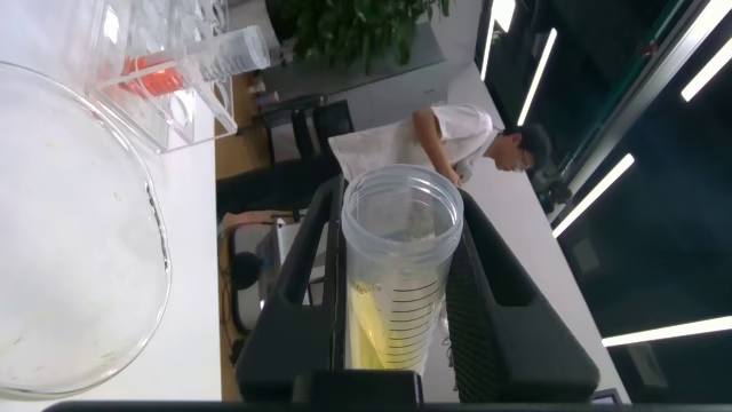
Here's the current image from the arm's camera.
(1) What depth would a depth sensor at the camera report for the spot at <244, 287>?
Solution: 190 cm.
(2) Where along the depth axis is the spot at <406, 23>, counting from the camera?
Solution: 267 cm.
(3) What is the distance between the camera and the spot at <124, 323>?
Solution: 24 cm.
